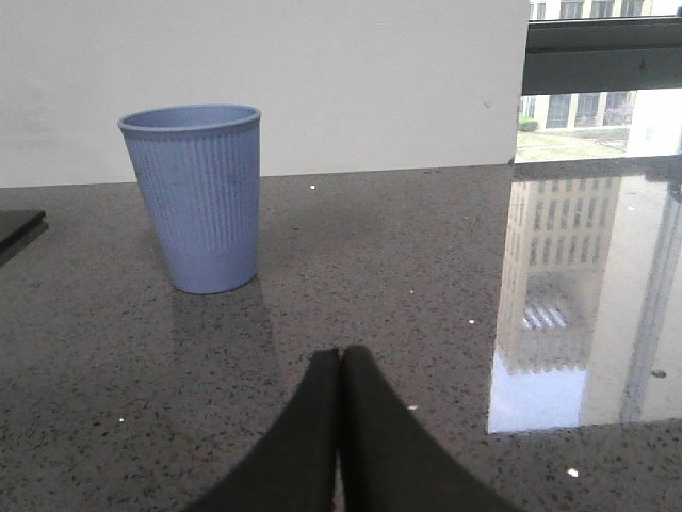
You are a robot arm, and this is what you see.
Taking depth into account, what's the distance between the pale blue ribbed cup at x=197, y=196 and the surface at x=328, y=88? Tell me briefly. distance from the pale blue ribbed cup at x=197, y=196 to the surface at x=328, y=88 is roughly 28.5cm
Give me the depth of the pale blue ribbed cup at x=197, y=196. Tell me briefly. The distance from the camera to the pale blue ribbed cup at x=197, y=196 is 29.4cm.
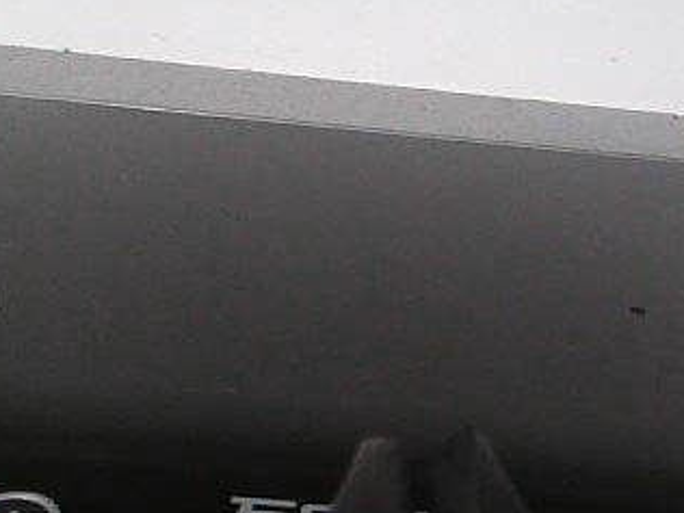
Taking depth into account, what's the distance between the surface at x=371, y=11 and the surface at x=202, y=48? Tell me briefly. distance from the surface at x=371, y=11 to the surface at x=202, y=48 is roughly 9.1cm
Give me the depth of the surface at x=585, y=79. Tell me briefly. The distance from the camera to the surface at x=585, y=79 is 56.3cm.
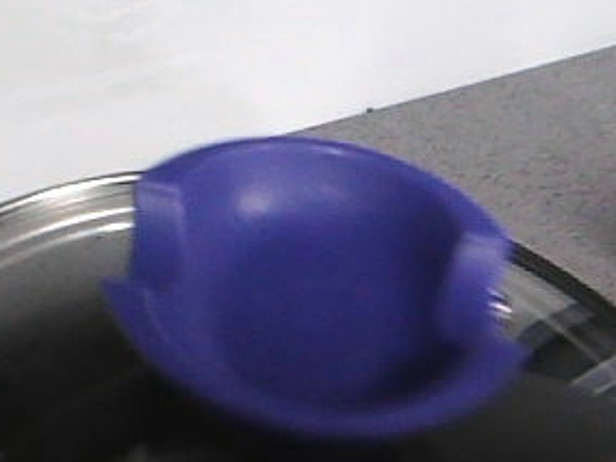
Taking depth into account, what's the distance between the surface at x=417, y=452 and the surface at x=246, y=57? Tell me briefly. distance from the surface at x=417, y=452 to the surface at x=246, y=57 is roughly 32.7cm
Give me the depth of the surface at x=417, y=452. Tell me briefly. The distance from the camera to the surface at x=417, y=452 is 16.9cm.
